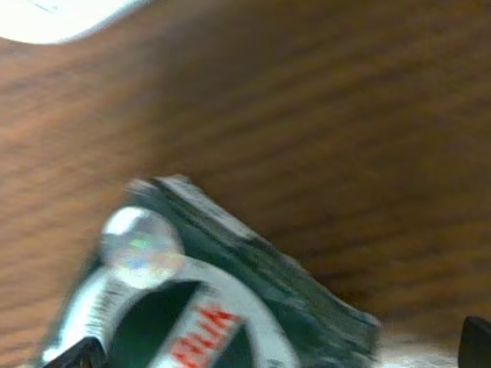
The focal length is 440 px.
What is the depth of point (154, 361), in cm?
9.5
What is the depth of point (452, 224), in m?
0.103
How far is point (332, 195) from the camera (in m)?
0.109
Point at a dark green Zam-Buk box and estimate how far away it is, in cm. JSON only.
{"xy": [242, 349], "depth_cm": 8.9}
